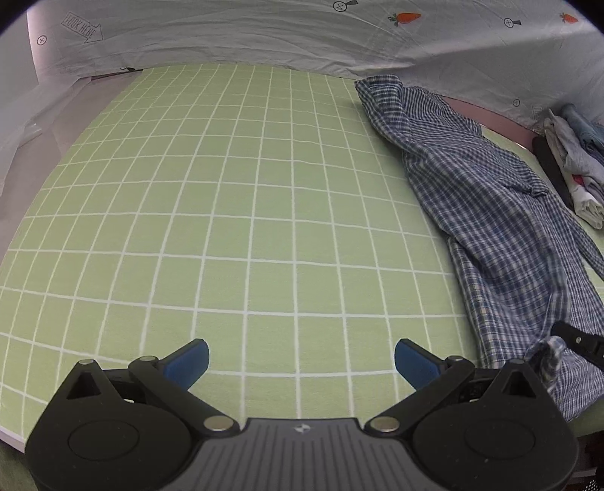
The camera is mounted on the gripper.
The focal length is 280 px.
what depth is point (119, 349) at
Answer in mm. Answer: It's 176 mm away.
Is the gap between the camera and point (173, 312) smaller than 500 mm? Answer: yep
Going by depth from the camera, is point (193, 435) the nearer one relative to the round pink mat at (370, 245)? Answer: I don't see any round pink mat in this image.
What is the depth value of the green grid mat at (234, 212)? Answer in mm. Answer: The green grid mat at (234, 212) sits about 264 mm away.
